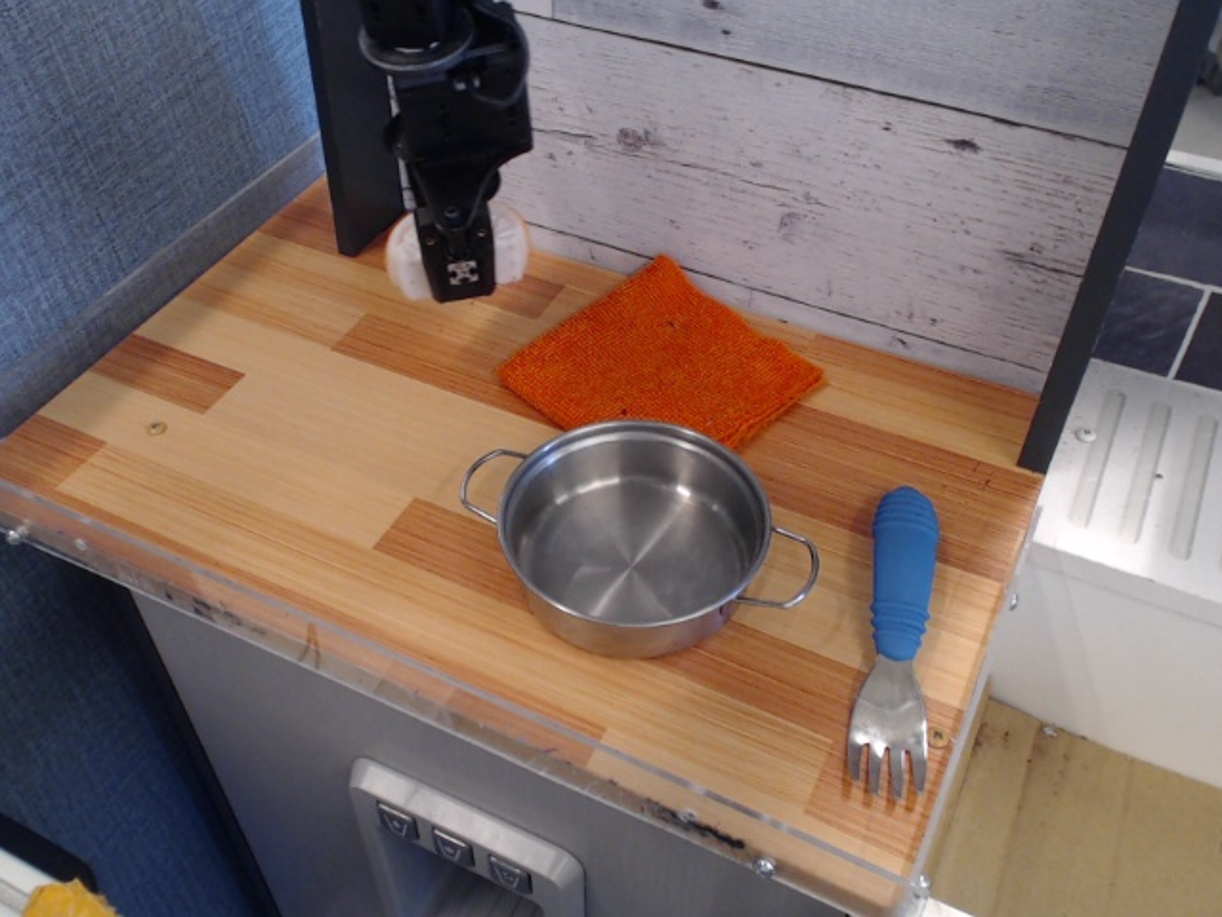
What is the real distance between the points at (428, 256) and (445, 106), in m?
0.06
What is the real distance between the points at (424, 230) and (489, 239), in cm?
2.5
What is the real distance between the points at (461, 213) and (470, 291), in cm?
6.2
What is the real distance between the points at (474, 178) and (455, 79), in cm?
3.6
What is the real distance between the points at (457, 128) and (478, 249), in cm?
4.6
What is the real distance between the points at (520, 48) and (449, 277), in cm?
9.8
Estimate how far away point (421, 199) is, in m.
0.48
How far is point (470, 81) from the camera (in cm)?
40.9
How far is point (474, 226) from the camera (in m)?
0.44
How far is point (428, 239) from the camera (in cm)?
43.6
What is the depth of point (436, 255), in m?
0.44
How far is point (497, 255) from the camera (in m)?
0.45
